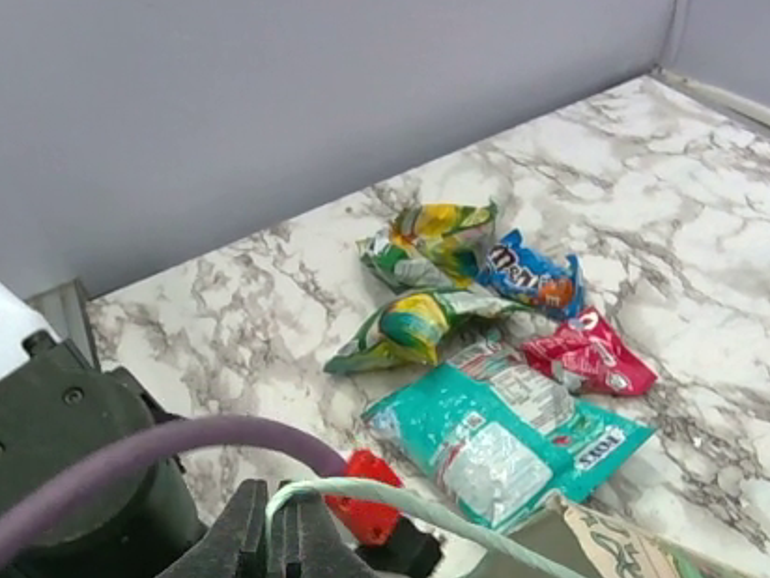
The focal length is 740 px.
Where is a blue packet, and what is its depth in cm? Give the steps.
Position in the image: (516, 272)
Endpoints: (487, 252), (583, 295)
Span in the image = √((583 − 487)² + (295 − 252)²) = 105 px
Actual span ≈ 9.5 cm
Distance from the camera = focal length × actual span ÷ span in the image = 740 × 9.5 ÷ 105 = 67.0 cm
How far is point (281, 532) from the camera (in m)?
0.11
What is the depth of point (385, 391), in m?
0.61
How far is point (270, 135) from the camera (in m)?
0.79
